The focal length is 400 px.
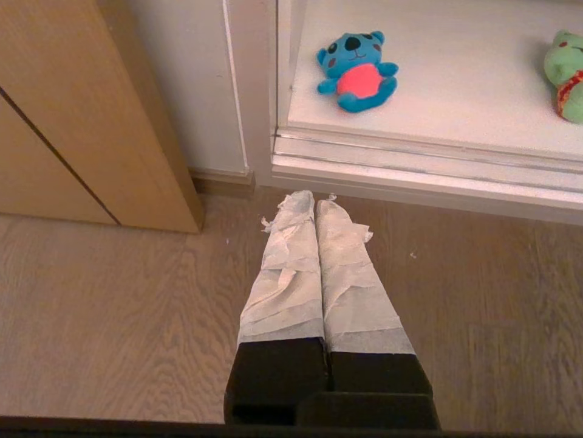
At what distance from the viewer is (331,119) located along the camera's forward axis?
793 mm

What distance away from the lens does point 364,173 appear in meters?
0.76

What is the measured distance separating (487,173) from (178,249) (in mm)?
607

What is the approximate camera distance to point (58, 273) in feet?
2.37

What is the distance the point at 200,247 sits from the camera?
0.76 meters

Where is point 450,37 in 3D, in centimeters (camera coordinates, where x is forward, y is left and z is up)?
(89.9, -35.5, 40.5)

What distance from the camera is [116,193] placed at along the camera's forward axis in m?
0.63

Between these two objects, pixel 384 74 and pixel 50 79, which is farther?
pixel 384 74

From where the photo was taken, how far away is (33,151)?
525mm

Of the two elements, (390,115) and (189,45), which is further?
(390,115)

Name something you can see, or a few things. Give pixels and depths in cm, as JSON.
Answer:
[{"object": "wood floor", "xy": [66, 316], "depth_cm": 69.1}]

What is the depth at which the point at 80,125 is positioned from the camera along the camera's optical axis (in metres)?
0.46

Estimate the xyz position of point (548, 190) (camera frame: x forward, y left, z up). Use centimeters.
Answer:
(75.7, -48.0, 5.4)

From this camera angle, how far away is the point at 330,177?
773 mm

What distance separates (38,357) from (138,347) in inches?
6.84

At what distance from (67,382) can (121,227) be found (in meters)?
0.29

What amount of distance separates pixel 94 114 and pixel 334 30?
633mm
